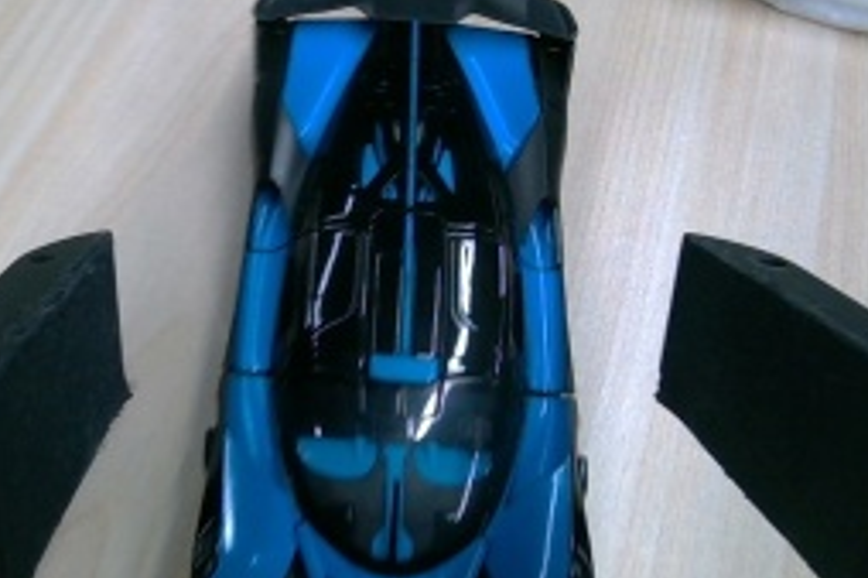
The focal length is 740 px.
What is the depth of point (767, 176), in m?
0.18
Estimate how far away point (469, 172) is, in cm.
14.7
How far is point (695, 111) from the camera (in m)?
0.19
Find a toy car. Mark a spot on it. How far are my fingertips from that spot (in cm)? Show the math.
Where the fingertips would meet: at (391, 275), depth ≈ 11.4 cm
Toy car: at (391, 524), depth ≈ 12.4 cm
Forward = object depth − fingertip depth = 12.4 − 11.4 = 1.0 cm
Right of the fingertips ≈ 0.1 cm
Down from the fingertips ≈ 4.3 cm
Straight-line distance = √(forward² + right² + down²) = √(1.0² + 0.1² + 4.3²) = 4.4 cm
